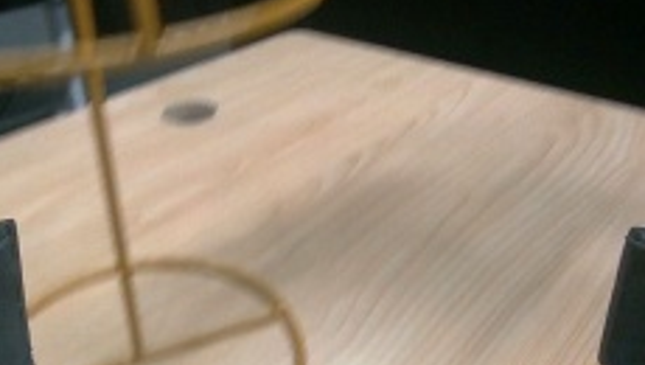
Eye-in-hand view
3D dist point (259, 200) to point (51, 108) - 1.841m
point (178, 96) distance from viewpoint - 0.584m
nearer of point (51, 108) and point (23, 181) - Point (23, 181)
Euclidean point (178, 96)–point (396, 287) - 0.331m
distance from camera to point (222, 181) - 0.447m
